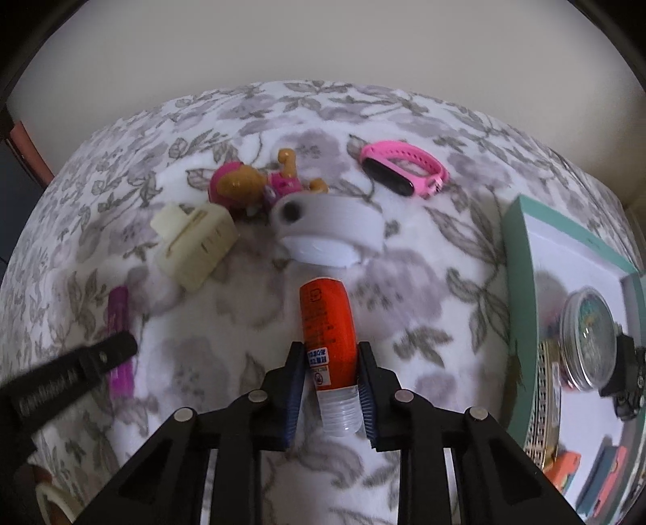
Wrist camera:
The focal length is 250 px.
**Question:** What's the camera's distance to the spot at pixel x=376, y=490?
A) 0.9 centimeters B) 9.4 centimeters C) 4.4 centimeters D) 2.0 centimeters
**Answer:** B

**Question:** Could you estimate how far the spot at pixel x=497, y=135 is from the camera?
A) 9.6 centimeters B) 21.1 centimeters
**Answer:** B

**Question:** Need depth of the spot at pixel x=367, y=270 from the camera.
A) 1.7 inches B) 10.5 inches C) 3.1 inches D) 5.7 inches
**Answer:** D

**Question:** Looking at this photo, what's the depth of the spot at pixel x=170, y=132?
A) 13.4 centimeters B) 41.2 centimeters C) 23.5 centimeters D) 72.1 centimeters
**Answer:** C

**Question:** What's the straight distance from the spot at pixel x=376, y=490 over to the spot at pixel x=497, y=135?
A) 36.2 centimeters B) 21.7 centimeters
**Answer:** A

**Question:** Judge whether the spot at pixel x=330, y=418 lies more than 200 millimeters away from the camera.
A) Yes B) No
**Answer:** B

